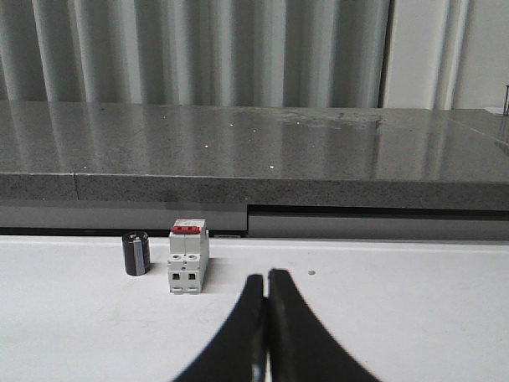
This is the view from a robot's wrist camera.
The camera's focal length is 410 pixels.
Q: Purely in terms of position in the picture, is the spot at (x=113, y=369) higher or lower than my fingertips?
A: In the picture, the spot at (x=113, y=369) appears lower than the fingertips.
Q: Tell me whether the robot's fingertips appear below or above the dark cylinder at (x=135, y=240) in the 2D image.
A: In the 2D image, the robot's fingertips are below the dark cylinder at (x=135, y=240).
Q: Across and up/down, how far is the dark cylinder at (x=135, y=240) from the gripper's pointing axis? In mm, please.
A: It's 155 millimetres to the left and 149 millimetres down.
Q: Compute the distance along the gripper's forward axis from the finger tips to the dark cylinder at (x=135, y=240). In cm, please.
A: Around 32.6 centimetres forward.
